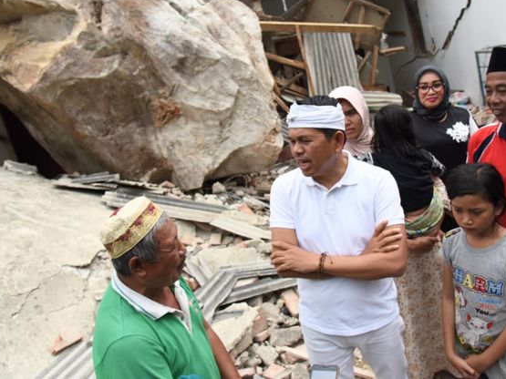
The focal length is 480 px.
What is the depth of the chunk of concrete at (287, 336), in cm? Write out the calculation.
Edges: (269, 339), (302, 335)
Physical span ≈ 26.3 cm
Apparent span = √((302 - 269)² + (339 - 335)²) = 33 px
Depth = focal length · physical span / apparent span = 480 · 26.3 / 33 = 382.5 cm
